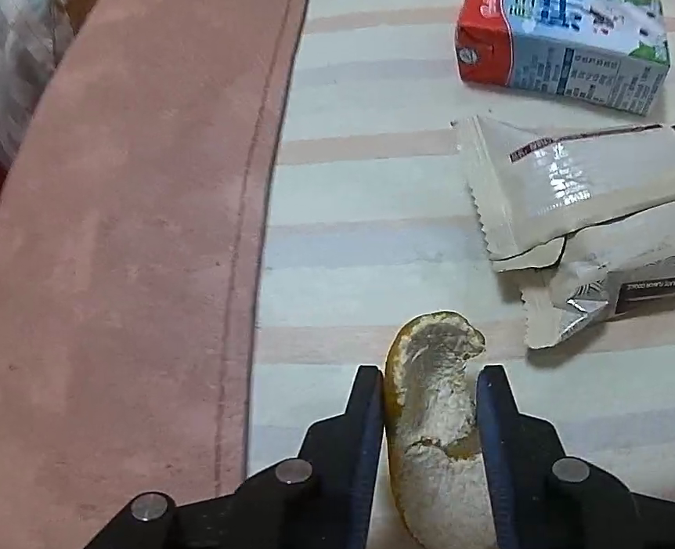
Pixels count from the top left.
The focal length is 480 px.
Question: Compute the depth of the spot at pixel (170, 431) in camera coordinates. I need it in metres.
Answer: Approx. 0.190 metres.

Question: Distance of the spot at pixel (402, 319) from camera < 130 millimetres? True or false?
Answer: False.

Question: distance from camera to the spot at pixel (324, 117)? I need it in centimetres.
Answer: Approx. 21.5 centimetres.

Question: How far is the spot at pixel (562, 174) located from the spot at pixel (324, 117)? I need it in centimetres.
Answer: Approx. 11.1 centimetres.

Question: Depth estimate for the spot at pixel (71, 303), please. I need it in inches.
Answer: Approx. 8.7 inches.

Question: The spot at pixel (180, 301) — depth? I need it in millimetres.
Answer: Approx. 203 millimetres.

